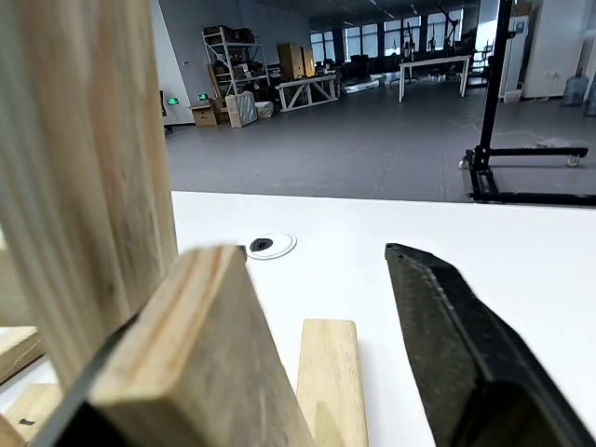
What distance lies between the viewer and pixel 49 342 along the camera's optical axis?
0.071 metres

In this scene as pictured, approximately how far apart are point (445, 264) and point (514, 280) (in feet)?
0.667

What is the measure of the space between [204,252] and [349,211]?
31.4 cm

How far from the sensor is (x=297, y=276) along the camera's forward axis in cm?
27.0

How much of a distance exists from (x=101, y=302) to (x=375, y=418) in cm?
14.9

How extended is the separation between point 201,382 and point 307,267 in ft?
0.760

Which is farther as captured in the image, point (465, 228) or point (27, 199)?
point (465, 228)

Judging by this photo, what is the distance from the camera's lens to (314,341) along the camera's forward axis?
0.577 feet

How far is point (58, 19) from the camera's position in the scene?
49 millimetres

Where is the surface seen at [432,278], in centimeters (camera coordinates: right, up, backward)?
(3.1, -1.0, -7.0)

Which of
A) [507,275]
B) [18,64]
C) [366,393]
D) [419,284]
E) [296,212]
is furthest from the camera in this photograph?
[296,212]

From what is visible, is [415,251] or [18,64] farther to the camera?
[415,251]

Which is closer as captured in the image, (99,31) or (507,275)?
(99,31)

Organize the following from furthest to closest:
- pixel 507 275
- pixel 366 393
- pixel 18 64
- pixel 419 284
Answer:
pixel 507 275 > pixel 366 393 > pixel 419 284 > pixel 18 64

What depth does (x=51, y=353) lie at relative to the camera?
2.84 inches

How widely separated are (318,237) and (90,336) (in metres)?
0.262

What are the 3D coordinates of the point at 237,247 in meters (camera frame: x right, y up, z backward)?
(-0.017, -0.002, -0.068)

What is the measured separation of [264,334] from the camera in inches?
2.94

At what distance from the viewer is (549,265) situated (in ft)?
0.777

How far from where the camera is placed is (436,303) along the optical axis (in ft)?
0.217

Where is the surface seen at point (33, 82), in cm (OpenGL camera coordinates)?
(-4.8, 2.7, -4.9)

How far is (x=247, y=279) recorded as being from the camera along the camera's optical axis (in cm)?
7.0
